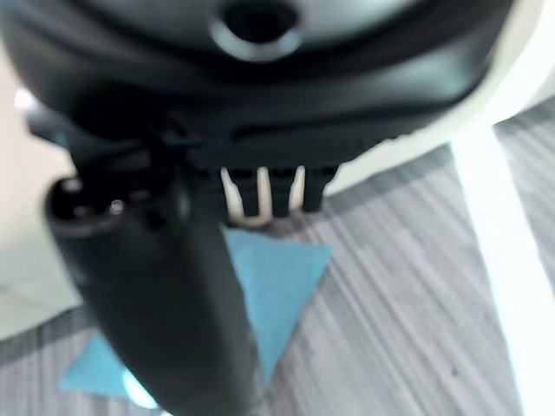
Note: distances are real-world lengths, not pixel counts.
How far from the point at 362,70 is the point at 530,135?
967mm

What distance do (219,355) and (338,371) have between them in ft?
1.76

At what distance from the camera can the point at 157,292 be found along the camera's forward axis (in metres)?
0.06

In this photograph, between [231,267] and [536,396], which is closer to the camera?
[231,267]

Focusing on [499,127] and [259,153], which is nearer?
[259,153]

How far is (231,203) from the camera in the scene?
486 mm

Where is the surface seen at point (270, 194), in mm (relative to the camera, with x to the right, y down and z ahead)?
(-2, -10, 116)

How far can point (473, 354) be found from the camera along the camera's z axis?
0.52 metres

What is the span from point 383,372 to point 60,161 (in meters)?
0.66

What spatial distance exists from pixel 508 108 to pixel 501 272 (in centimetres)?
43.6

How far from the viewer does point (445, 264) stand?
596 millimetres

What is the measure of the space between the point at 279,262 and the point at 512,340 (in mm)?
500

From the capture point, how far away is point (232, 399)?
0.10 m

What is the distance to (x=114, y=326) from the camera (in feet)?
0.22

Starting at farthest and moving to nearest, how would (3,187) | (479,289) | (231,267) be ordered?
(479,289) → (3,187) → (231,267)

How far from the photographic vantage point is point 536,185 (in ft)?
2.12

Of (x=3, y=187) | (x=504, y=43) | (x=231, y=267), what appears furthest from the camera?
(x=504, y=43)

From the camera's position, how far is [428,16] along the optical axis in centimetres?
4.3

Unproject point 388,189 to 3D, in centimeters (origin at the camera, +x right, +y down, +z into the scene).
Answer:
(29.5, -7.3, 68.7)

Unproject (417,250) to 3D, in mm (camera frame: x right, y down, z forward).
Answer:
(333, 80, 615)

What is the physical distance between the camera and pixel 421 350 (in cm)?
53.2

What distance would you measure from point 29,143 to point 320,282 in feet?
1.87

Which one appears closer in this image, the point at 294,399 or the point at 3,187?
the point at 3,187
